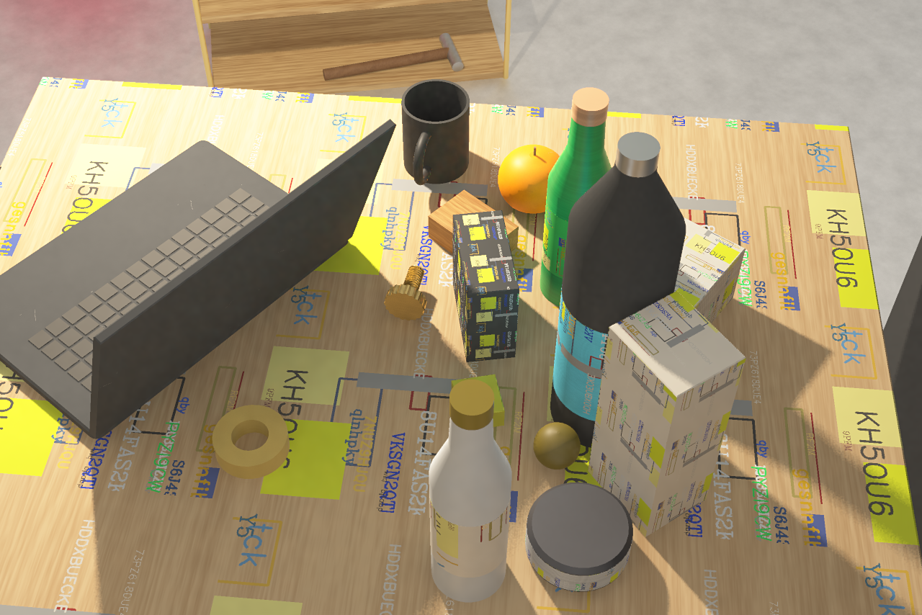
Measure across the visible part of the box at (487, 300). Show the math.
True span: about 13.3 cm
Edge pixels: (478, 212), (493, 359)
Span in the image = sqrt((493 - 478)^2 + (359 - 212)^2) = 148 px
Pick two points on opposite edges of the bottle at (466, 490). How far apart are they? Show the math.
True span: about 5.8 cm
Edge pixels: (429, 490), (510, 490)
Span in the image = 510 - 429 = 81 px
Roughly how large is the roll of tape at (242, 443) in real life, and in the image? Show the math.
True span: about 6.3 cm
Edge pixels: (215, 450), (287, 432)
Span in the image = sqrt((287 - 215)^2 + (450 - 432)^2) = 74 px
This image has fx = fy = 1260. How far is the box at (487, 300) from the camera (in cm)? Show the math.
Depth = focal length * true span / span in the image = 1260 * 13.3 / 148 = 113.2 cm
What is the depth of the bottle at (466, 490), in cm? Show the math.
Depth = focal length * true span / span in the image = 1260 * 5.8 / 81 = 90.2 cm
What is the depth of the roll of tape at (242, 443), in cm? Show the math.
Depth = focal length * true span / span in the image = 1260 * 6.3 / 74 = 107.3 cm
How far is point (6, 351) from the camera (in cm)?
114.4
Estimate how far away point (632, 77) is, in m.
2.865
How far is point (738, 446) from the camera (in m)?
1.094
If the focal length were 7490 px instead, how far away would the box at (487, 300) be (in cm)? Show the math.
Depth = focal length * true span / span in the image = 7490 * 13.3 / 148 = 673.1 cm
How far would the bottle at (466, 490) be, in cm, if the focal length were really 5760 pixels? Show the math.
Depth = focal length * true span / span in the image = 5760 * 5.8 / 81 = 412.4 cm
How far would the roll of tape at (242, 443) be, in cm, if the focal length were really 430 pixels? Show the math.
Depth = focal length * true span / span in the image = 430 * 6.3 / 74 = 36.6 cm
